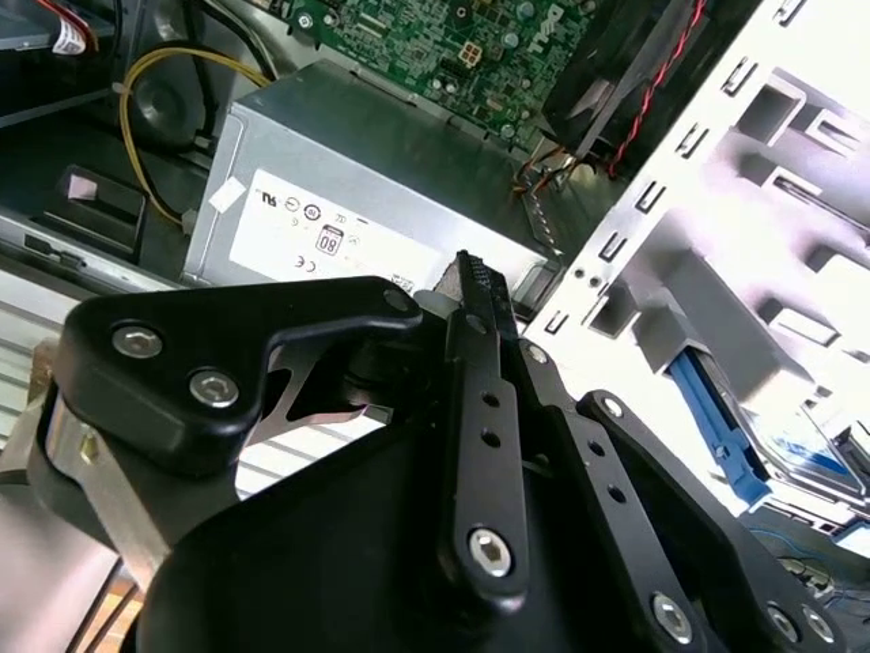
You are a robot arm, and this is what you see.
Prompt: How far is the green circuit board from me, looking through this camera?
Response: 30.7 cm.

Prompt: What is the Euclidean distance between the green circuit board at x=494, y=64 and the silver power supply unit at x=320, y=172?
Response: 15.9 cm.

